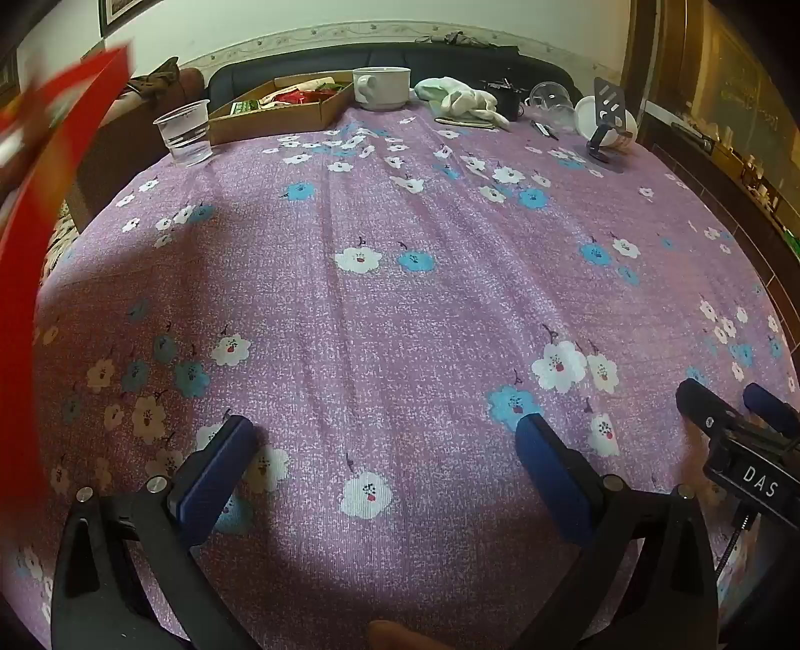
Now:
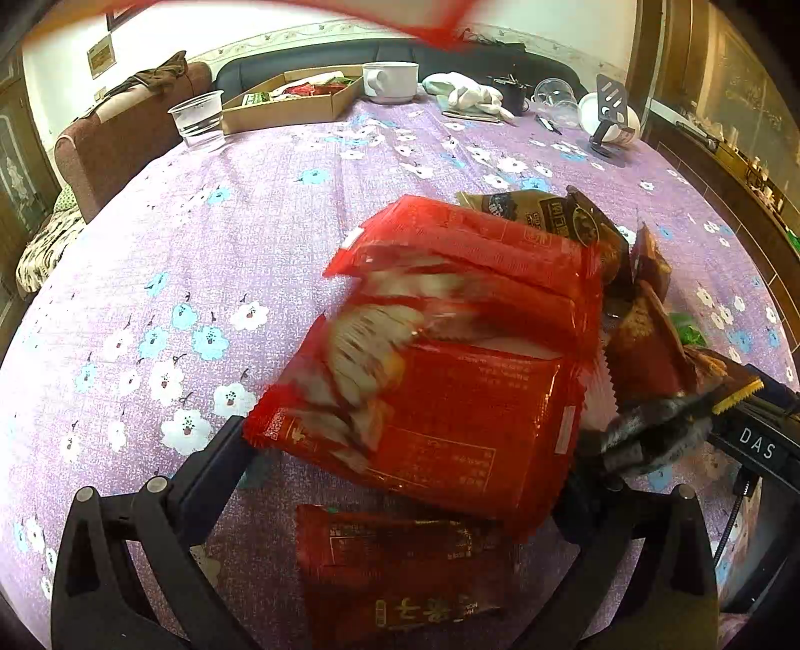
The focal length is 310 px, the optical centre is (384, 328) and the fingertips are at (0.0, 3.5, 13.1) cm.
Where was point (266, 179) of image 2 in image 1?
[250, 194]
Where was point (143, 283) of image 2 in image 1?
[125, 309]
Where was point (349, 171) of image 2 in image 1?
[336, 185]
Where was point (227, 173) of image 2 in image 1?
[211, 188]
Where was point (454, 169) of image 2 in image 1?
[447, 181]
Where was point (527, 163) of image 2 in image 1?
[524, 173]
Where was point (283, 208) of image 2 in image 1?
[267, 227]
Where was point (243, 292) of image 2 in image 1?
[224, 323]
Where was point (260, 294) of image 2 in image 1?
[241, 326]
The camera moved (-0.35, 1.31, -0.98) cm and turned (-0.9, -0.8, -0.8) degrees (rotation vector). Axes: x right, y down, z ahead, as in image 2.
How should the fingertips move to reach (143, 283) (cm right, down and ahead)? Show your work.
Match in image 1: (125, 309)
Lens distortion: too large to triangulate
Depth by eye ~ 15.3 cm
Right of the camera ~ -15.5 cm
Down from the camera ~ -2.9 cm
Offset = (right, down, depth) - fingertips = (-15.5, -2.9, 15.3) - (0.0, 3.5, 13.1) = (-15.5, -6.4, 2.2) cm
Between the fingers? no
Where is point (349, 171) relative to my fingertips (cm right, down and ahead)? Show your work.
Match in image 1: (336, 185)
Lens distortion: too large to triangulate
Depth by eye ~ 22.2 cm
Right of the camera ~ -2.8 cm
Down from the camera ~ -12.4 cm
Offset = (right, down, depth) - fingertips = (-2.8, -12.4, 22.2) - (0.0, 3.5, 13.1) = (-2.8, -15.9, 9.1) cm
Between the fingers? no
